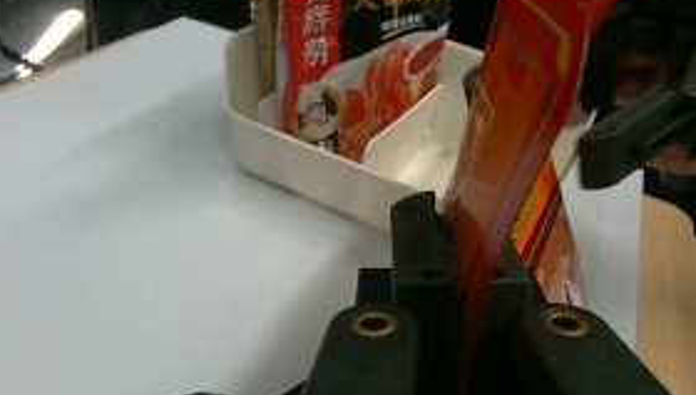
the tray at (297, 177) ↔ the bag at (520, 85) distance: 0.305 m
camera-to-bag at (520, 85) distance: 0.073 m
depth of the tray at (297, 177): 0.372 m
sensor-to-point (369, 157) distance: 0.347 m
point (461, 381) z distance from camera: 0.077 m
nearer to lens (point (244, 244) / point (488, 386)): point (488, 386)
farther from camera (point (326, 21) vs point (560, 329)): point (326, 21)
